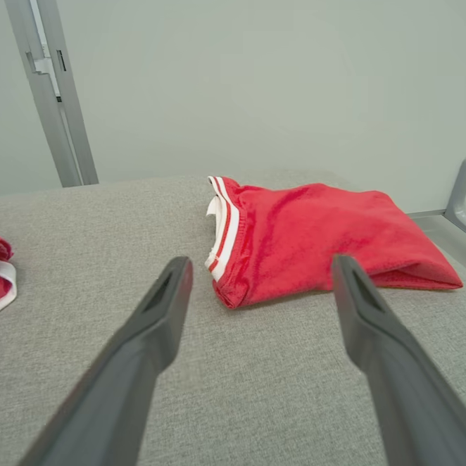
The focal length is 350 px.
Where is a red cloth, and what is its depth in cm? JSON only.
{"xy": [284, 227], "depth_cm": 30.0}
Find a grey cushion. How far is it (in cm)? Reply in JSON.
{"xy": [262, 423], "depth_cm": 19.6}
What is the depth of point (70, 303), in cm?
26.0
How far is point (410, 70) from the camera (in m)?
0.78
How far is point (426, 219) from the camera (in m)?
1.11
